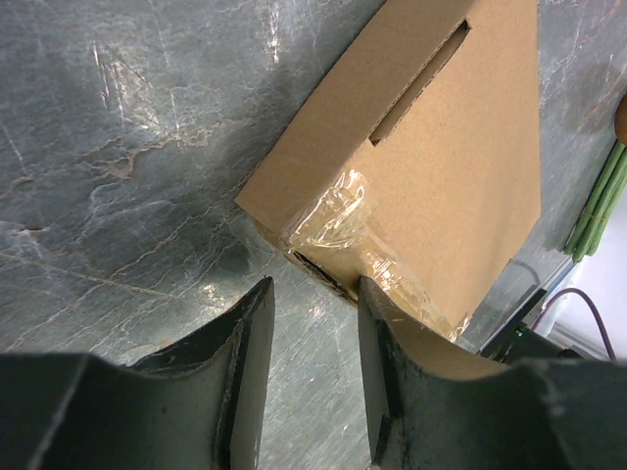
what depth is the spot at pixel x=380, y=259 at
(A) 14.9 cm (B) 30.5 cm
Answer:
A
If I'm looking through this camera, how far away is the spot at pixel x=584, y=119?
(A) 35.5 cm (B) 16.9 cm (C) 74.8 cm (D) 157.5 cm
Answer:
A
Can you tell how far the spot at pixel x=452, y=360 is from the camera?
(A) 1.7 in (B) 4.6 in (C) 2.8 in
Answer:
C
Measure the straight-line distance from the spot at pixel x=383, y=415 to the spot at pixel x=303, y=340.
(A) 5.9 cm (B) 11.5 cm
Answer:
B
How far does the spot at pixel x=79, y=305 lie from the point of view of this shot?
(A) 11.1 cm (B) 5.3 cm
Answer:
A
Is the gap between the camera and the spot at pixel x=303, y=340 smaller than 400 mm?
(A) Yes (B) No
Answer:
A
